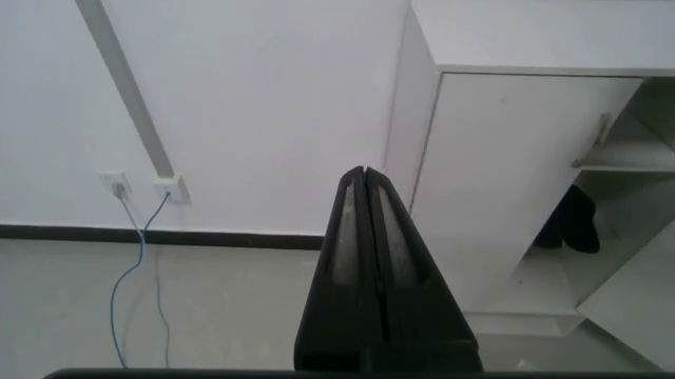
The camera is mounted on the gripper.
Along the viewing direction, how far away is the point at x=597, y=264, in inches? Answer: I'd estimate 35 inches.
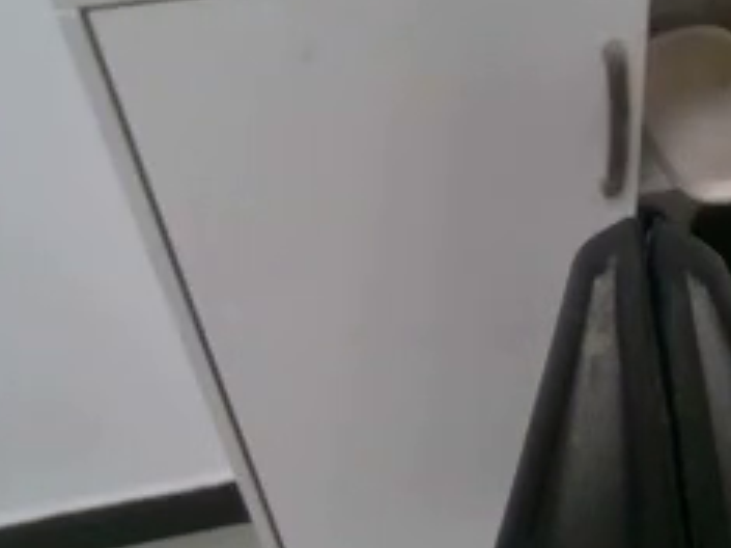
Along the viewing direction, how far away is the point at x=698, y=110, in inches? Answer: I'd estimate 28 inches.
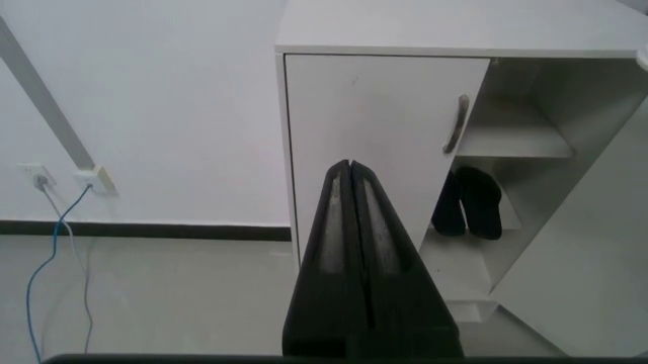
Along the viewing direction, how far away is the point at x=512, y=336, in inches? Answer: I'd estimate 40 inches.
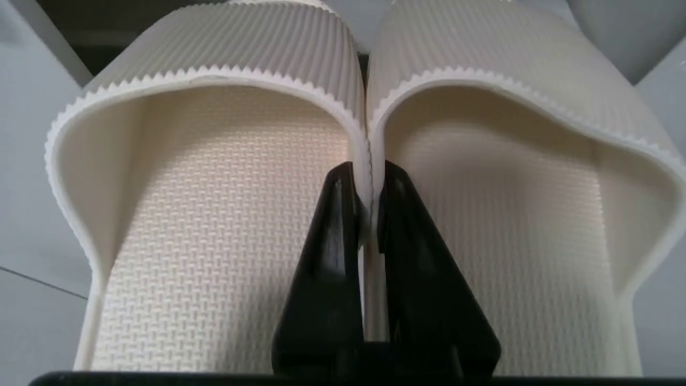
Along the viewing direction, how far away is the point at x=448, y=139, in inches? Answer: I'd estimate 8 inches.
